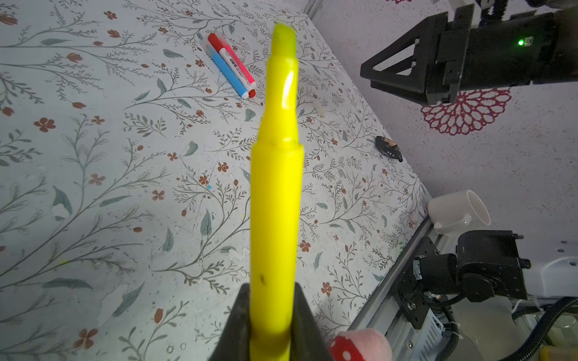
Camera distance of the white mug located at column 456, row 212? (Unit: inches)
18.2 inches from the camera.

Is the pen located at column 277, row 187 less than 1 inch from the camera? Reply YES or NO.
NO

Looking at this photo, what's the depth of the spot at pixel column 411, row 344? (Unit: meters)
The depth is 0.322 meters.

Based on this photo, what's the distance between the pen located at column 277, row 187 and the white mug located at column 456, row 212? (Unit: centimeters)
That's roughly 58.9 centimeters.

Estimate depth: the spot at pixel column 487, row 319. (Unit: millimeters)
It's 450 millimeters away.

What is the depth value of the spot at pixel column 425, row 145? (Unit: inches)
23.5 inches or so.

